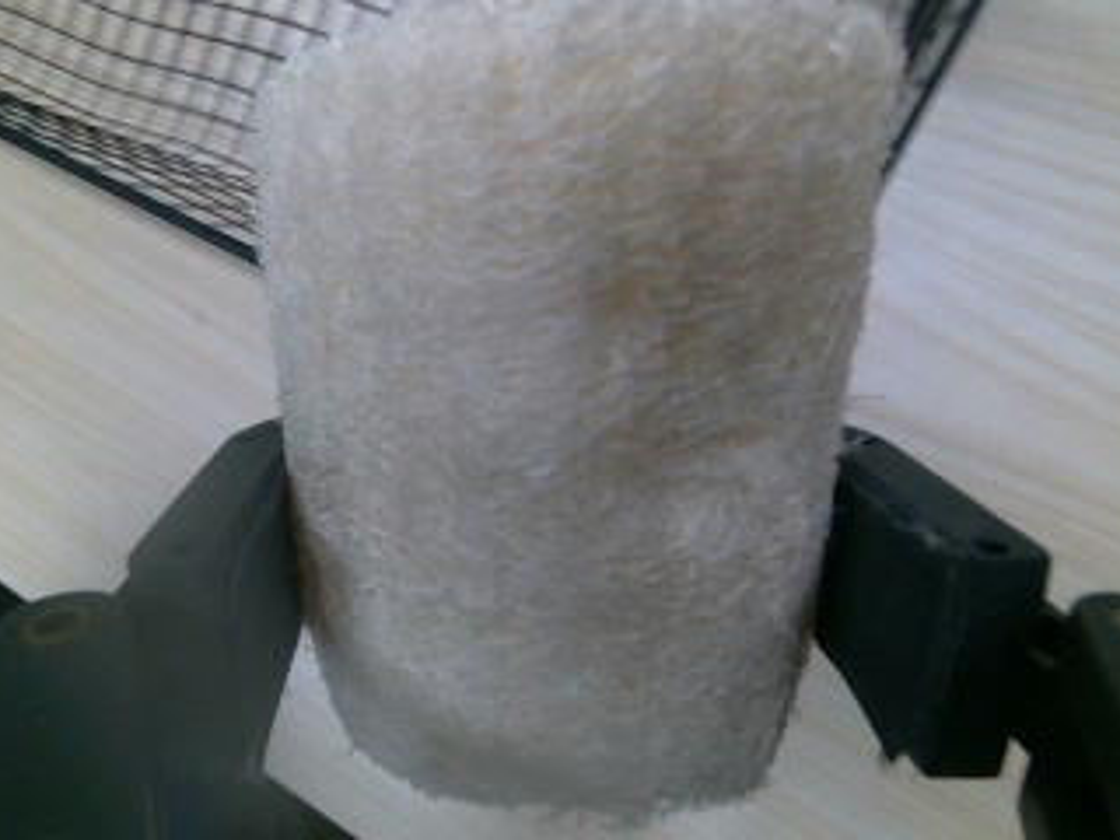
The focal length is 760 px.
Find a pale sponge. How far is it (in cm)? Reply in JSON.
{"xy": [568, 176], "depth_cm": 5.5}
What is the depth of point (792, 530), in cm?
7.1
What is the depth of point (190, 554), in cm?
7.0
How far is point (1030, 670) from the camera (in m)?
0.069
